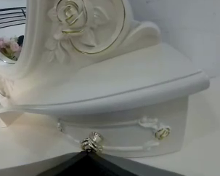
**Question:** What's the depth of the spot at (57, 14) in this frame? (in mm) A rough figure will do. Tell me briefly.
**Answer:** Somewhere near 163 millimeters.

**Question:** Determine the distance from the spot at (97, 26) to the spot at (57, 14). (in mm) A rough figure will do. Tell me briefly.
**Answer:** About 77 millimeters.

**Question:** What is the depth value of the spot at (97, 26)? (in mm) A rough figure will do. Answer in a sentence.
**Answer:** The camera is 168 millimeters from the spot at (97, 26).

**Question:** At what distance from the camera does the spot at (4, 126) appear? (in mm) A rough figure will do. Tell me briefly.
**Answer:** 311 millimeters from the camera.

**Question:** Could you estimate how far the spot at (9, 132) is from the camera? (in mm) A rough figure will do. Tell me briefly.
**Answer:** Close to 273 millimeters.

**Question:** What distance separates the spot at (23, 125) from the camera? (in mm) A rough figure will do. Tell me briefly.
**Answer:** Maybe 294 millimeters.

**Question:** Which is at a greater distance from the camera, the spot at (171, 75) or the spot at (49, 150)? Answer in a sentence.
**Answer:** The spot at (49, 150), it's more distant.

